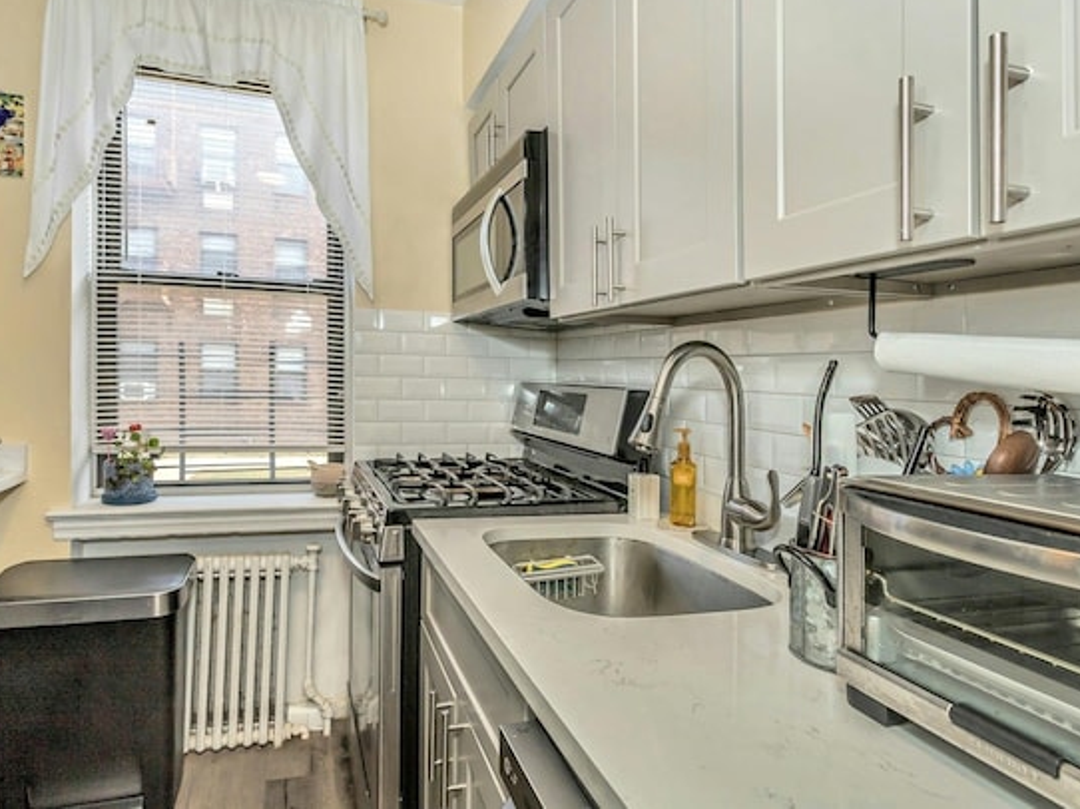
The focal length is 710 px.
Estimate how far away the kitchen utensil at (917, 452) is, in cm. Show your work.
Edges: (930, 423), (912, 475)
Real size ≈ 8.3 cm
Apparent size = sqrt((930 - 912)^2 + (475 - 423)^2) = 55 px
Distance from the camera = focal length * real size / apparent size = 710 * 8.3 / 55 = 107.1 cm
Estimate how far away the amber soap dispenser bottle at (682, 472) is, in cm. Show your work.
Edges: (684, 427), (682, 527)
Real size ≈ 23.6 cm
Apparent size = sqrt((684 - 682)^2 + (527 - 427)^2) = 100 px
Distance from the camera = focal length * real size / apparent size = 710 * 23.6 / 100 = 167.6 cm
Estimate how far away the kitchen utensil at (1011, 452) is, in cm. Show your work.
Edges: (987, 457), (1039, 457)
Real size ≈ 6.8 cm
Apparent size = 1039 - 987 = 52 px
Distance from the camera = focal length * real size / apparent size = 710 * 6.8 / 52 = 92.8 cm
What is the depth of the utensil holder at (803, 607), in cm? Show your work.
Edges: (803, 549), (810, 665)
Real size ≈ 14.6 cm
Apparent size = sqrt((810 - 803)^2 + (665 - 549)^2) = 116 px
Distance from the camera = focal length * real size / apparent size = 710 * 14.6 / 116 = 89.4 cm
